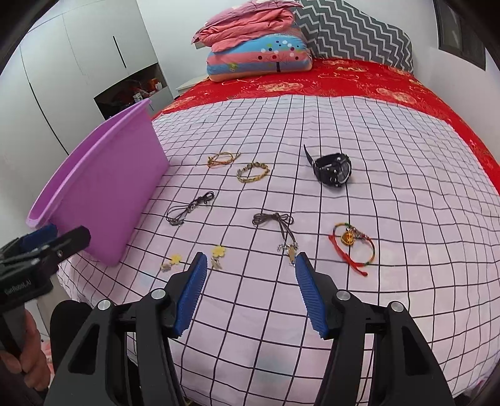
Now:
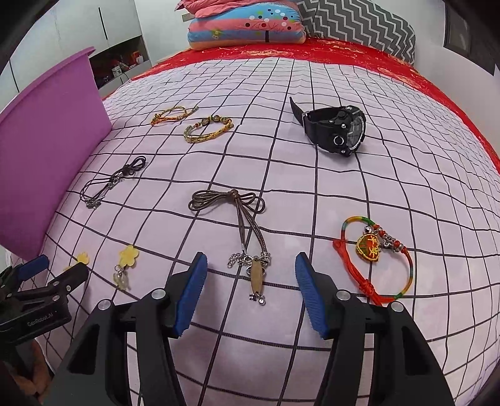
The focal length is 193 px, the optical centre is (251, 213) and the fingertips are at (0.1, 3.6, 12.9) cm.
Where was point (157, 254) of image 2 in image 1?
[237, 248]
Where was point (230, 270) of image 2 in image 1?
[278, 252]
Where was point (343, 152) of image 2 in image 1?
[337, 185]
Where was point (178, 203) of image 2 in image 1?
[244, 221]
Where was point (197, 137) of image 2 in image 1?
[247, 178]
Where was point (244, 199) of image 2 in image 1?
[282, 217]
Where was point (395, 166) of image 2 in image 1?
[372, 189]
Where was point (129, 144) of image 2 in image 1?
[194, 181]
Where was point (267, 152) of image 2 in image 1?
[292, 189]
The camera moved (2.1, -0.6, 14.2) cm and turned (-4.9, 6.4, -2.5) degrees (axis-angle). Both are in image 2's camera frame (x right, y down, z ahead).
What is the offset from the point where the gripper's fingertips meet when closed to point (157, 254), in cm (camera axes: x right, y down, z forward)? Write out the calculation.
Same point in image 1: (237, 248)
Lens distortion: too large to triangulate
Estimated depth ≈ 13.6 cm
Right of the camera ≈ -7.4 cm
Down from the camera ≈ 3.3 cm
Offset = (right, down, depth) - fingertips = (-7.4, 3.3, 13.6) - (0.1, 3.6, 12.9) = (-7.5, -0.3, 0.7) cm
If I closed now, would that point be between the fingertips? no
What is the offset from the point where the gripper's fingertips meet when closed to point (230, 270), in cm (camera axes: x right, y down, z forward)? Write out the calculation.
Same point in image 1: (278, 252)
Lens distortion: small
Corrected for the turn = (278, 252) rotated by (4.9, -6.4, 2.5) degrees = (255, 235)
Parallax in y = 235 - 270 = -35 px
Pixels from centre = 235 - 213 = 22 px
Depth = (focal length · move down - pixels from centre · move ahead) / parallax = (193 · (-0.6) - 22 · 14.2) / (-35) = (-115.8 - 312.4) / (-35) = -428.2 / (-35) = 12.2 cm
Right of the camera ≈ -1.4 cm
Down from the camera ≈ 3.8 cm
Offset = (right, down, depth) - fingertips = (-1.4, 3.8, 12.2) - (0.1, 3.6, 12.9) = (-1.5, 0.2, -0.7) cm
If I closed now, would that point be between the fingertips? yes
